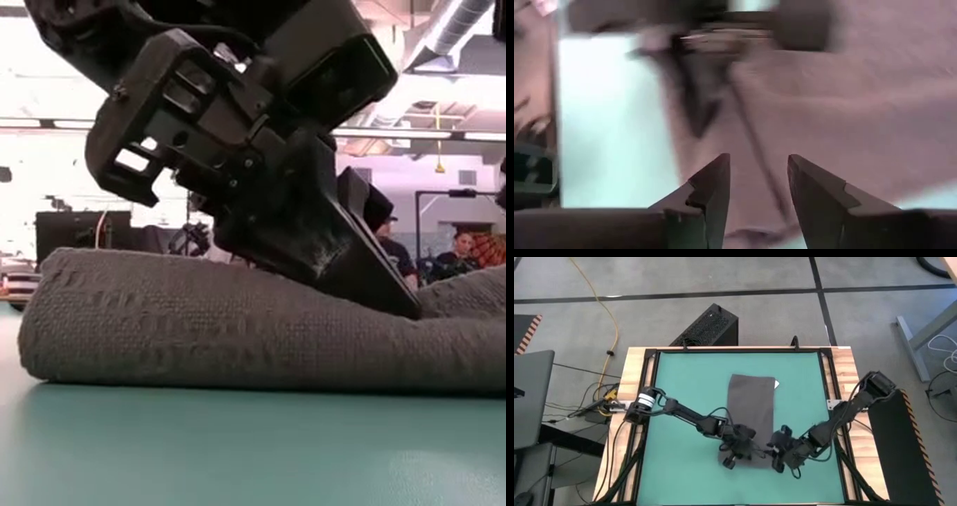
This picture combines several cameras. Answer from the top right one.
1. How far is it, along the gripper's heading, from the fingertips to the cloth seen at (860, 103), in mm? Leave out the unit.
103
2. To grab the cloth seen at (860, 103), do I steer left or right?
right
